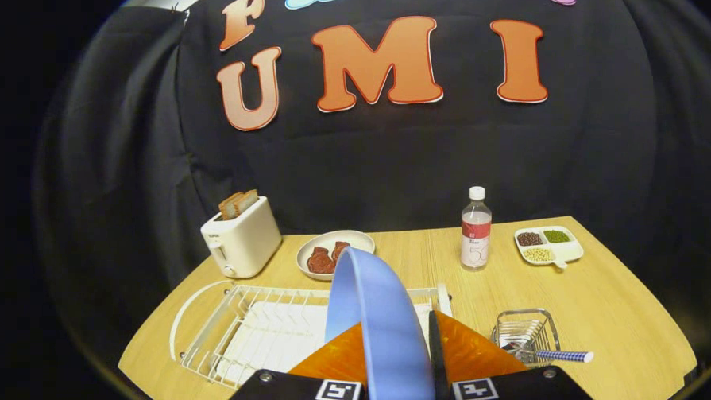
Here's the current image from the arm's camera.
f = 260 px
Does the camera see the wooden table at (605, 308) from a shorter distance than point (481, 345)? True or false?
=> False
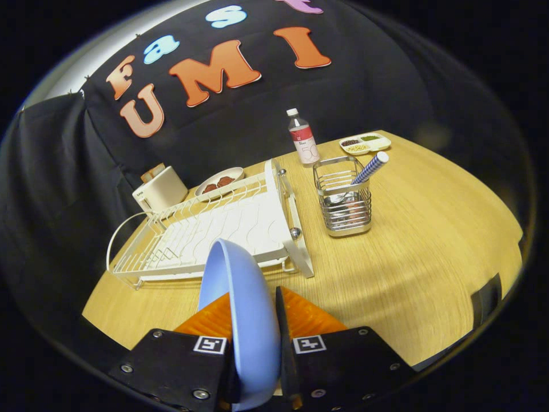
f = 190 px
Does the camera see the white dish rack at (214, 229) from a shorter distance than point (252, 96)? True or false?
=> True
